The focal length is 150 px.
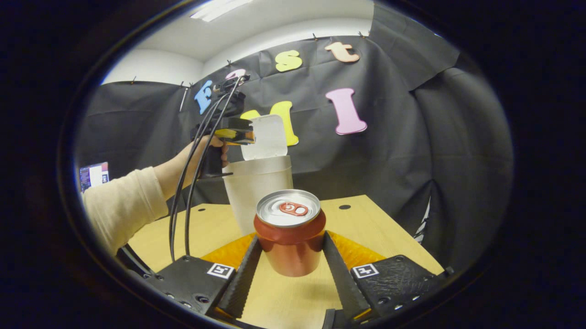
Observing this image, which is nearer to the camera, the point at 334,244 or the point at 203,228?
the point at 334,244

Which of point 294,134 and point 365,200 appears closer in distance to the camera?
point 365,200

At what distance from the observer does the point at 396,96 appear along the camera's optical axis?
55.6cm

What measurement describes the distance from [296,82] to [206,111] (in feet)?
2.514

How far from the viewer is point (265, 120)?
54.8 cm

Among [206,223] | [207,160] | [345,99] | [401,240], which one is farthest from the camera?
[345,99]

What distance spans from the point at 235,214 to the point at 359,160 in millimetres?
622

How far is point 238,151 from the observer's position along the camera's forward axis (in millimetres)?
888

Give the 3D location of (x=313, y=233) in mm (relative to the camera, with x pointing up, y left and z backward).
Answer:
(-58, -14, -104)

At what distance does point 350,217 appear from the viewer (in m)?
0.499

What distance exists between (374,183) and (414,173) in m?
0.253

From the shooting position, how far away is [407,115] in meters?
0.557

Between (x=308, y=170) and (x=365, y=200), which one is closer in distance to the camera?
(x=365, y=200)

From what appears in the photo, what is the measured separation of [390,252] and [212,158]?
450mm

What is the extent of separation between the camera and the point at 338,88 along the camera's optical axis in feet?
2.214

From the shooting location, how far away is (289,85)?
777 millimetres

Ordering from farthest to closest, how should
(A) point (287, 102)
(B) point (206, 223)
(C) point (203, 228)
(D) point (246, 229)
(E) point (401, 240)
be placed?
(A) point (287, 102), (B) point (206, 223), (C) point (203, 228), (D) point (246, 229), (E) point (401, 240)

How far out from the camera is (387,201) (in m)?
0.668

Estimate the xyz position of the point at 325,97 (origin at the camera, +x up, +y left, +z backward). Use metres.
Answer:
(0.451, -0.171, -0.711)

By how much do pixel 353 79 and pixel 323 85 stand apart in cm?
18.0

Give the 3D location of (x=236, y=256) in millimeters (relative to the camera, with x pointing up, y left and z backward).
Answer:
(-76, 44, -87)

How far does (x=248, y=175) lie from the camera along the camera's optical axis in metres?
0.390

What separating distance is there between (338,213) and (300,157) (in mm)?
385
